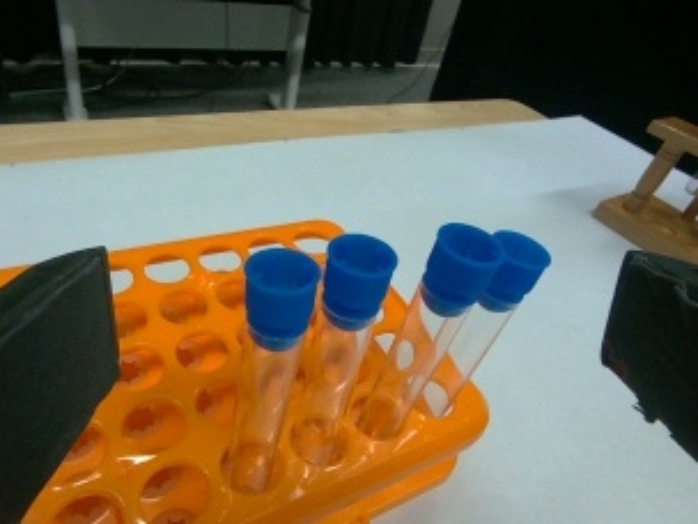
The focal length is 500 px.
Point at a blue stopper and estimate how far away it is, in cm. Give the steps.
Location: (281, 267)
Endpoints: (282, 249), (282, 350)
Span in pixels = 350 - 249 = 101 px
Physical span ~ 2.3 cm
Distance from the camera = focal length * physical span / span in pixels = 500 * 2.3 / 101 = 11.4 cm
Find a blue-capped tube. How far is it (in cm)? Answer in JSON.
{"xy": [464, 253], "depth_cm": 12.1}
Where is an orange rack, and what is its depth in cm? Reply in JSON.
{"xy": [138, 474], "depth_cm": 13.7}
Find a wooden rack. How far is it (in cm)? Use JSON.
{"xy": [664, 230], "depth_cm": 37.5}
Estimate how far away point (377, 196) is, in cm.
36.9
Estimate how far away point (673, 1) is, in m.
0.95
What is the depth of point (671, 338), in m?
0.07
